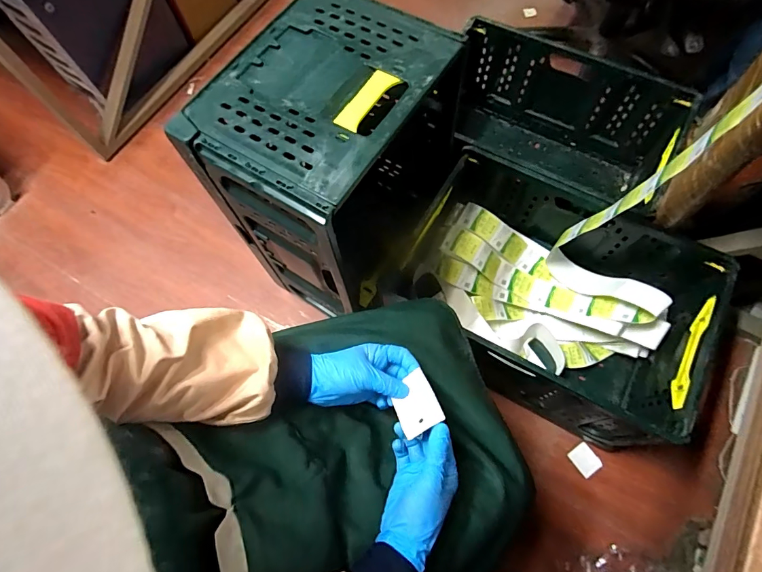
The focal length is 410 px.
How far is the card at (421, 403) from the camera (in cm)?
47.8
